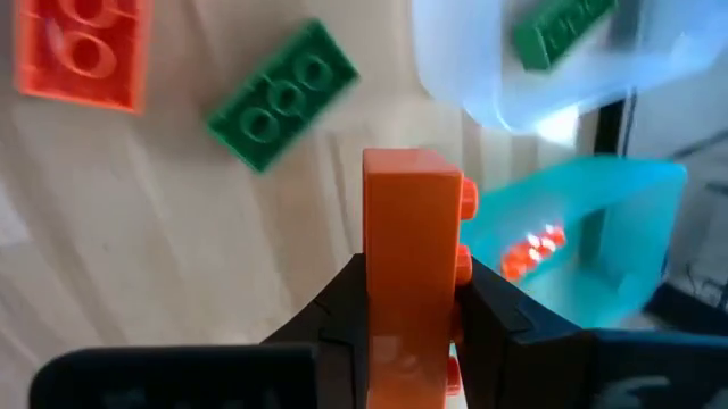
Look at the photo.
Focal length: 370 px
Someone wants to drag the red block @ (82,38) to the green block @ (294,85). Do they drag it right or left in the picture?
right
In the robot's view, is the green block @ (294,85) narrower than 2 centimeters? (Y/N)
N
